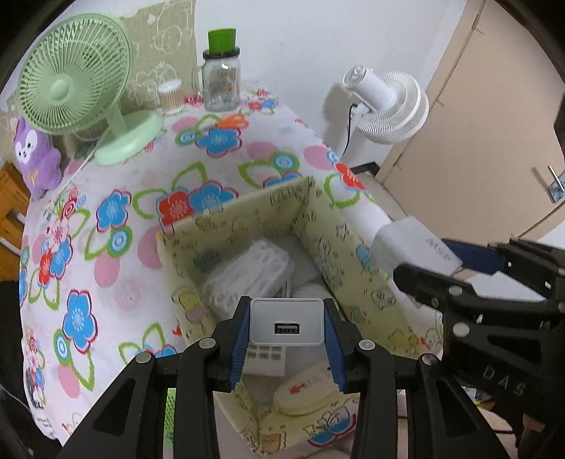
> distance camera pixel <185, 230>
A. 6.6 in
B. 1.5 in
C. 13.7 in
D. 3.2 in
A
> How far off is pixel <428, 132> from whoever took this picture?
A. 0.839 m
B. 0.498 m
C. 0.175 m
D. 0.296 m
A
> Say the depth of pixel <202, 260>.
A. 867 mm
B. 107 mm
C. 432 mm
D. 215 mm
D
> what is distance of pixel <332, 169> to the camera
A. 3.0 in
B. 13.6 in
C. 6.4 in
B
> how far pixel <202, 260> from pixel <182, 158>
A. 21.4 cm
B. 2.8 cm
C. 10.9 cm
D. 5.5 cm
A
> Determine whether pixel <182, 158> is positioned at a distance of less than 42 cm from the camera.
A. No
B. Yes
B
